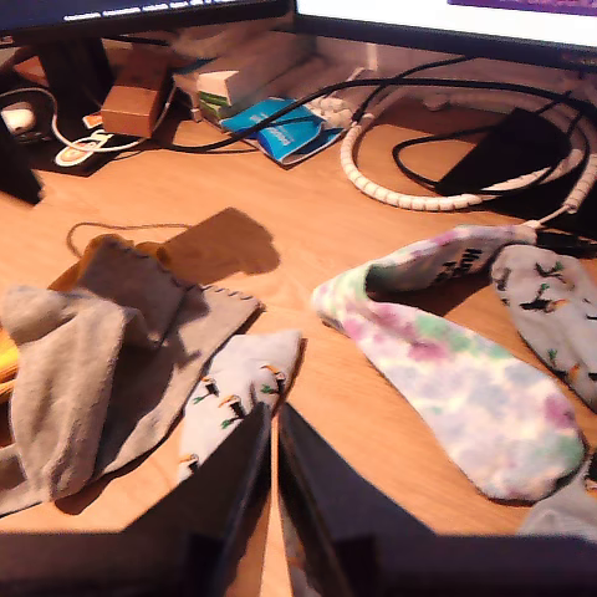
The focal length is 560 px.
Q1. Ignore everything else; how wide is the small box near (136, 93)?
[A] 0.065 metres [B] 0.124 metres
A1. A

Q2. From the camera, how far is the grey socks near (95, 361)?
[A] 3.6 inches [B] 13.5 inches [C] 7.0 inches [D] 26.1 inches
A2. B

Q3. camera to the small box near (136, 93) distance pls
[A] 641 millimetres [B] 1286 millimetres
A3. A

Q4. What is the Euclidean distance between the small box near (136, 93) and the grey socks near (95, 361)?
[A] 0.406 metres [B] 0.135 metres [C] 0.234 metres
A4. A

